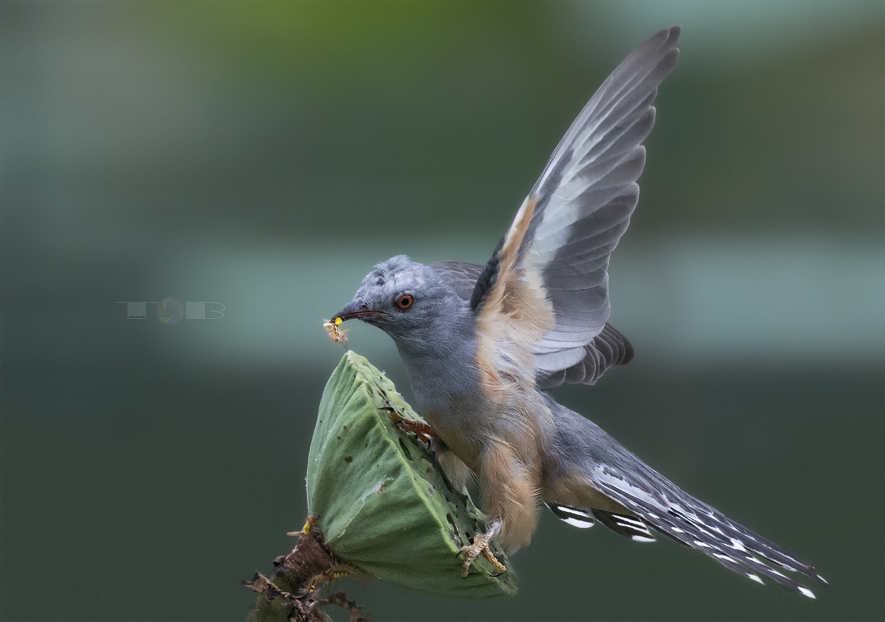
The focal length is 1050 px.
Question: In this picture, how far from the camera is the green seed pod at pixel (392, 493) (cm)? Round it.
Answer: 38 cm

